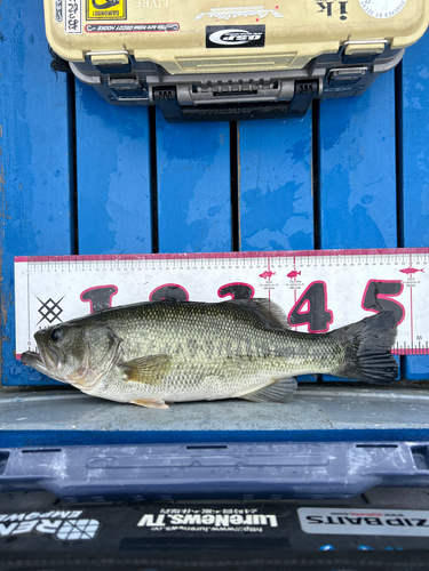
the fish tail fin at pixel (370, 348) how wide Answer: 0.090m
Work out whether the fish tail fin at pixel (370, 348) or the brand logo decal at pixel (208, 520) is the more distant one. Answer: the fish tail fin
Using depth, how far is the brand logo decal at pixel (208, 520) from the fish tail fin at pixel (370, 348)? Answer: 0.309m
